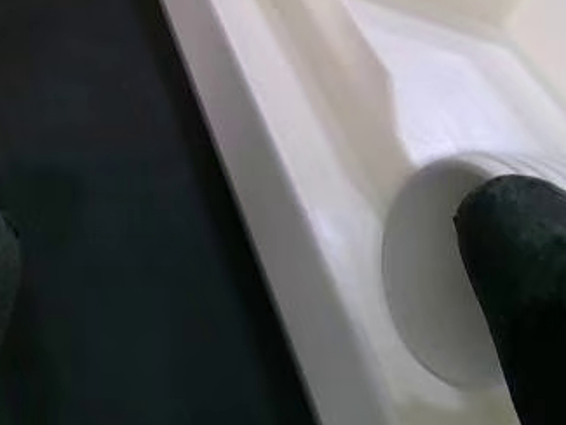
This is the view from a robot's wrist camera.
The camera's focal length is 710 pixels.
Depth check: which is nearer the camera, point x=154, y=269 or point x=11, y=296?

point x=11, y=296

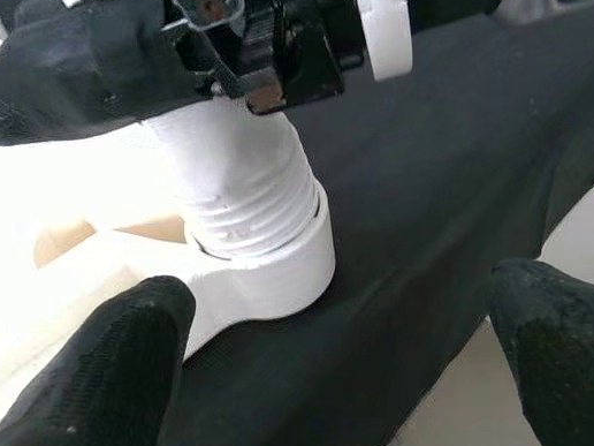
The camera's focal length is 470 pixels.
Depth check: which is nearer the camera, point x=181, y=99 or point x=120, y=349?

point x=120, y=349

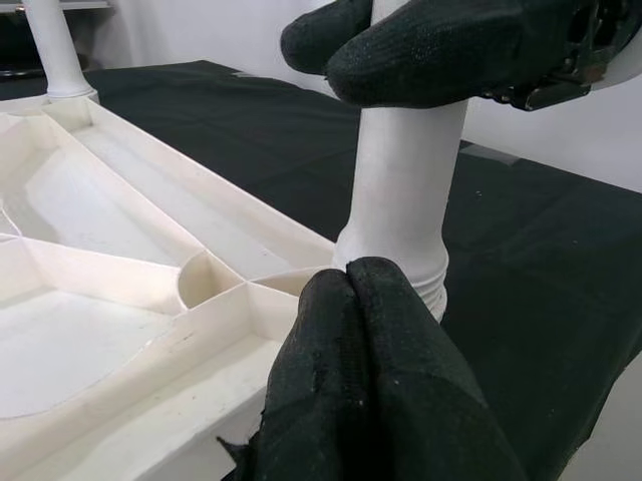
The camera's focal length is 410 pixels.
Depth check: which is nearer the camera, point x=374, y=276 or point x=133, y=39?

point x=374, y=276

